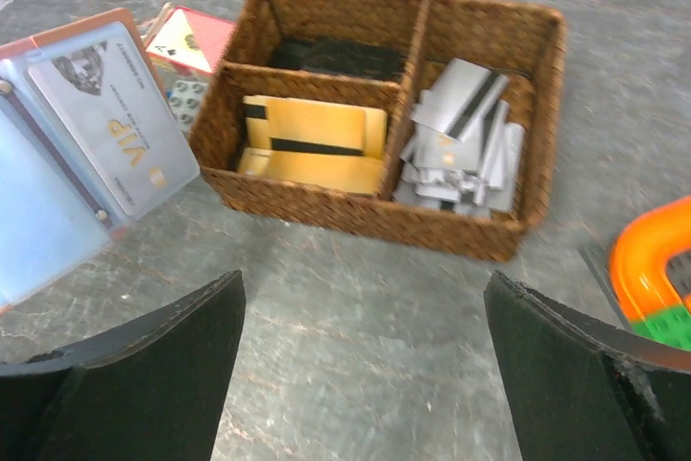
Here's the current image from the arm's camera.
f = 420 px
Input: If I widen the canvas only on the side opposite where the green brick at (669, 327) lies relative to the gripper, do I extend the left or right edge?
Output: left
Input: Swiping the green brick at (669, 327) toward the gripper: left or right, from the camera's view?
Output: left
